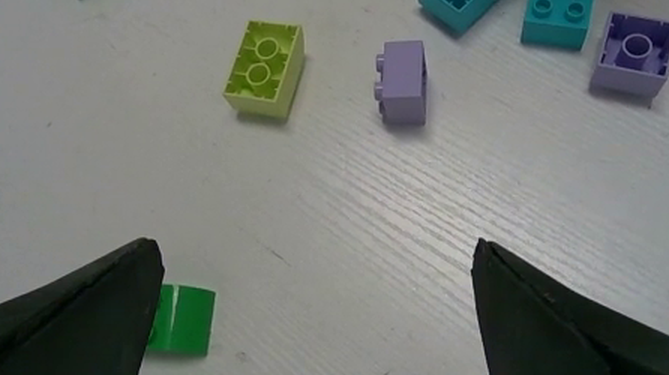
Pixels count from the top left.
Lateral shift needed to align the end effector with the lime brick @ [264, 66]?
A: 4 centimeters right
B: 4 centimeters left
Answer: B: 4 centimeters left
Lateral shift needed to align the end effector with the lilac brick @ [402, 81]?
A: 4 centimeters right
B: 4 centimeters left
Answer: A: 4 centimeters right
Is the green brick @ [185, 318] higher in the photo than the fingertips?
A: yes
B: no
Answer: B: no
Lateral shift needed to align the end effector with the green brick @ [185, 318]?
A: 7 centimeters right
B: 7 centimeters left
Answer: B: 7 centimeters left
